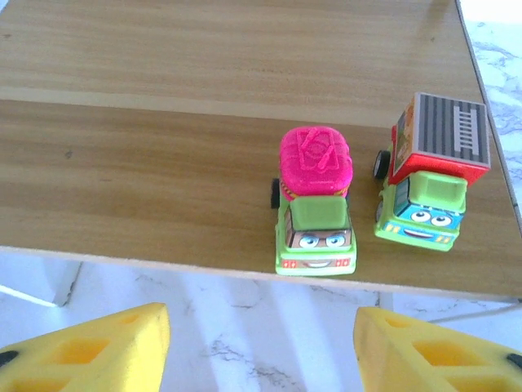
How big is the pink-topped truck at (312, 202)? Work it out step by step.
Real span ≈ 5.5 cm
Edges: (309, 126), (315, 276)
Span in the image = √((315 − 309)² + (276 − 126)²) = 150 px
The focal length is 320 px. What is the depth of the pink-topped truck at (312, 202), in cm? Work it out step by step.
Distance from the camera = focal length × real span ÷ span in the image = 320 × 5.5 ÷ 150 = 11.7 cm
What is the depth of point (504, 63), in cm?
40.6
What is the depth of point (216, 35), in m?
0.192
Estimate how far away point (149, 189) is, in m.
0.144
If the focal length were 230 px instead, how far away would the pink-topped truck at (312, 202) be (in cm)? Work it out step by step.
Distance from the camera = focal length × real span ÷ span in the image = 230 × 5.5 ÷ 150 = 8.4 cm
